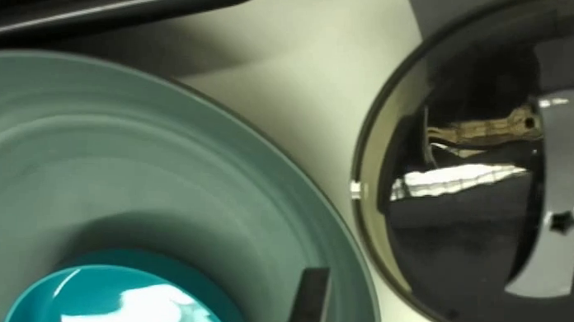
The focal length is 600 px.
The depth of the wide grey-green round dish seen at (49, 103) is 10.4 in.
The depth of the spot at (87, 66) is 9.2 in.
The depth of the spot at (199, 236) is 11.4 in.
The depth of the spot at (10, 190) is 11.6 in.
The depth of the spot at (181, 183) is 11.0 in.
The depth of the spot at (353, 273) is 10.0 in.
